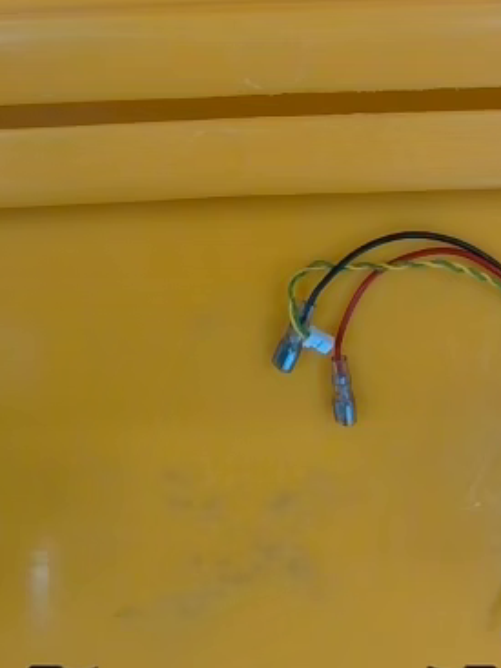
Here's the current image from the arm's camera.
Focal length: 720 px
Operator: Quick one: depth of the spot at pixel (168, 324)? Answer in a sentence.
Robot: From the viewpoint of this photo, the spot at pixel (168, 324) is 0.220 m away.
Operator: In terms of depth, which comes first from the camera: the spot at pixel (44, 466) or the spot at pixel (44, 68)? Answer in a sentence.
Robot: Of the spot at pixel (44, 466) and the spot at pixel (44, 68), the lower depth value goes to the spot at pixel (44, 68).
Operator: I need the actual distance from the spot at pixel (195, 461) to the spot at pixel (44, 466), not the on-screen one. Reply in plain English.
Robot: Straight-line distance, the spot at pixel (195, 461) to the spot at pixel (44, 466): 0.050 m.
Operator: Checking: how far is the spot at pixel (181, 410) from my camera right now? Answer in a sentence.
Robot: From where the picture was taken, the spot at pixel (181, 410) is about 0.231 m away.
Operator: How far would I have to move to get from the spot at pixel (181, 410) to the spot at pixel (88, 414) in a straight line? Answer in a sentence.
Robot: Taking depth into account, the spot at pixel (181, 410) and the spot at pixel (88, 414) are 0.030 m apart.
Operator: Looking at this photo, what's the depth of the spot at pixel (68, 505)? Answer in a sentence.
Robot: The z-distance from the camera to the spot at pixel (68, 505) is 0.244 m.
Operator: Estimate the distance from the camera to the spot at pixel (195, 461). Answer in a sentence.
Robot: From the viewpoint of this photo, the spot at pixel (195, 461) is 0.238 m away.
